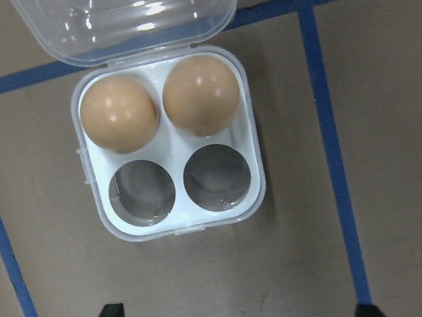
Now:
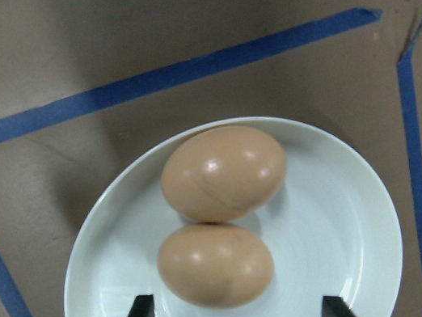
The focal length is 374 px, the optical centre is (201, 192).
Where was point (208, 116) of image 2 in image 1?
out of view
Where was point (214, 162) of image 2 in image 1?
out of view
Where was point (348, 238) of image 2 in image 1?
out of view
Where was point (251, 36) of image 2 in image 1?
out of view
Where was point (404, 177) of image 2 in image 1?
out of view
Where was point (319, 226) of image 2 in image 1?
out of view
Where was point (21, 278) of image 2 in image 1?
out of view
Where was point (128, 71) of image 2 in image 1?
out of view
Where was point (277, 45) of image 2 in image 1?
out of view
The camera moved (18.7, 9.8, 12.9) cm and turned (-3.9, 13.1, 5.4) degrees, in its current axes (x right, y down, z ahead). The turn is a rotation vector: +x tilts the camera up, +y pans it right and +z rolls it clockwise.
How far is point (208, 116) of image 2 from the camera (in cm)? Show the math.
In image 1: out of view, so can't triangulate
Depth ≈ 19.2 cm
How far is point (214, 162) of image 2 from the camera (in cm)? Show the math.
In image 1: out of view, so can't triangulate
Depth ≈ 16.4 cm
